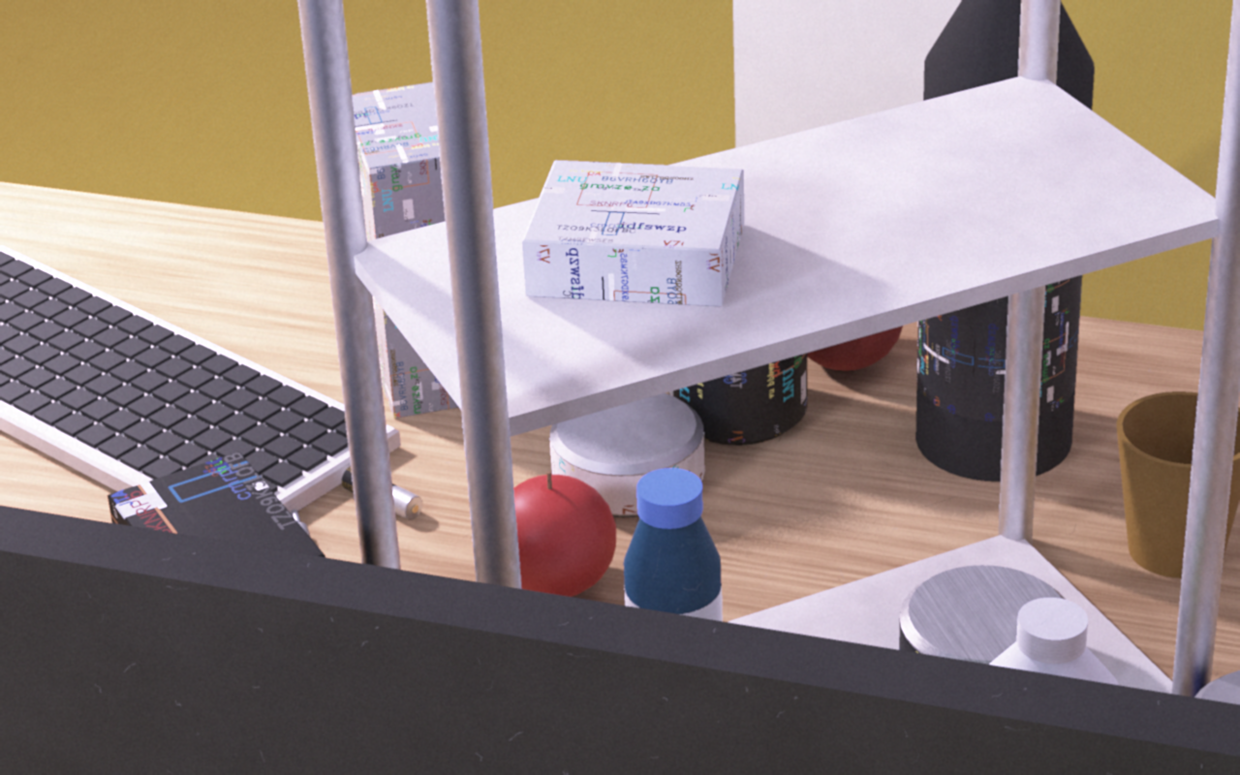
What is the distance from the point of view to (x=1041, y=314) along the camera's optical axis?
1.354 metres

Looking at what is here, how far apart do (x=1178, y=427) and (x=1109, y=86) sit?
8.678 ft

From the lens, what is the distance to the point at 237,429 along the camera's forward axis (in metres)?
1.531

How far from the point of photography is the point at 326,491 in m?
1.500

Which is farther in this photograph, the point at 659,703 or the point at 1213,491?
the point at 1213,491

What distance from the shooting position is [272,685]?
749 mm

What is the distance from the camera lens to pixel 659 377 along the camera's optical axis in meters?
1.072

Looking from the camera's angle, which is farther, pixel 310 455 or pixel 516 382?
pixel 310 455

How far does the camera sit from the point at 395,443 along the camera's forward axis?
1.533 m

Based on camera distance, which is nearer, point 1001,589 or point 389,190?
point 1001,589

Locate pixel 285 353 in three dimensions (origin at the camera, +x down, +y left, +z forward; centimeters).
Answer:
(-2.1, 20.3, 163.2)

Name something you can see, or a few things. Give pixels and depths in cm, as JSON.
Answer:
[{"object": "keyboard", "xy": [151, 393], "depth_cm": 157.2}, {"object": "box", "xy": [635, 233], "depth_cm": 111.3}]

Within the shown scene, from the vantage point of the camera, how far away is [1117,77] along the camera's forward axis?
4.014m

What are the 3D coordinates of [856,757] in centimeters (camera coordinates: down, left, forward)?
(9.6, -6.1, 69.7)

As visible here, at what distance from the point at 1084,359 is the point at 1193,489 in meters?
0.358

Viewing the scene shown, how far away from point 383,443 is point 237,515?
7.3cm

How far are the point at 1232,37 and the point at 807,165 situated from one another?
202mm

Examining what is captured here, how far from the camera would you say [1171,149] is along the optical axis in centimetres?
381.2
